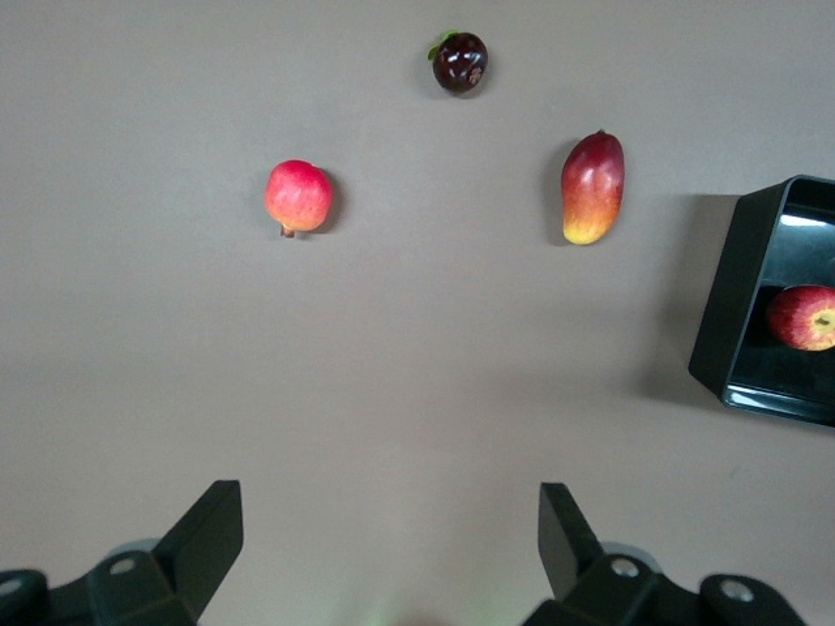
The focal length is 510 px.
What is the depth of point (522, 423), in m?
0.647
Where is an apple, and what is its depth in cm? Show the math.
Pixel: (804, 317)
Edges: (801, 286), (801, 350)
Size in the image = 350 − 286 = 64 px
True size ≈ 7.0 cm
Distance = focal length × true size ÷ size in the image = 510 × 7.0 ÷ 64 = 55.8 cm
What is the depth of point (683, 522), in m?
0.653
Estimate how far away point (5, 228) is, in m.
0.658
